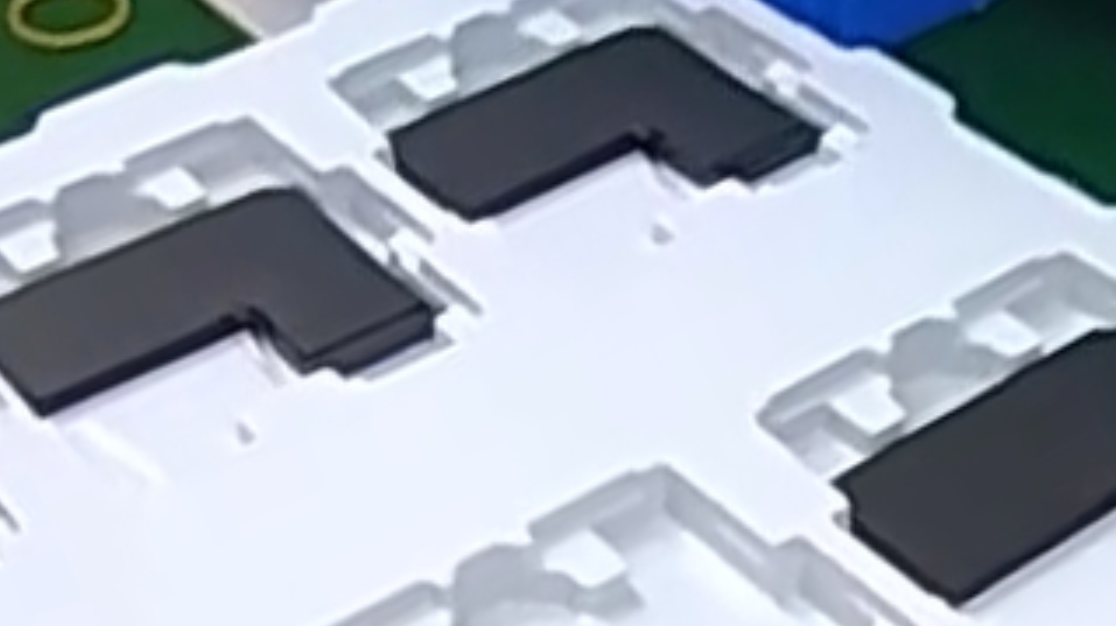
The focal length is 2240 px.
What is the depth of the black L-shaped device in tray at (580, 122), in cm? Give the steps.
Endpoints: (395, 167), (798, 114)
Actual size ≈ 8.8 cm
Apparent size = √((798 - 395)² + (167 - 114)²) = 406 px
Depth = focal length × actual size / apparent size = 2240 × 8.8 / 406 = 48.6 cm
